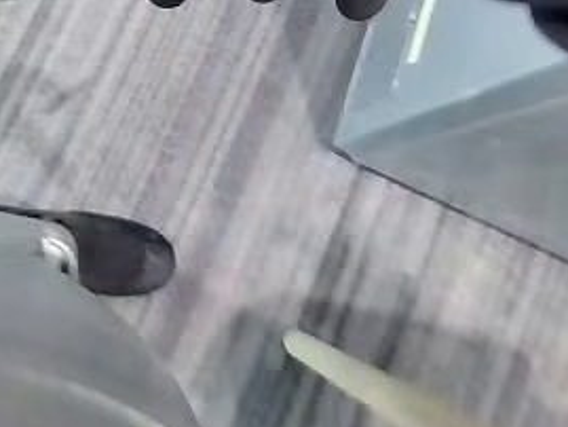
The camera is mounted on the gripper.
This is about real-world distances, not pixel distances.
Q1. Could you work out the distance between point (3, 9) and point (457, 256)?
A1. 19.8 inches

Q2. How far off is point (3, 9) from whoever took this picture?
A2. 22.8 inches

Q3. Depth of point (298, 328) from the viewer?
A3. 24.7 inches

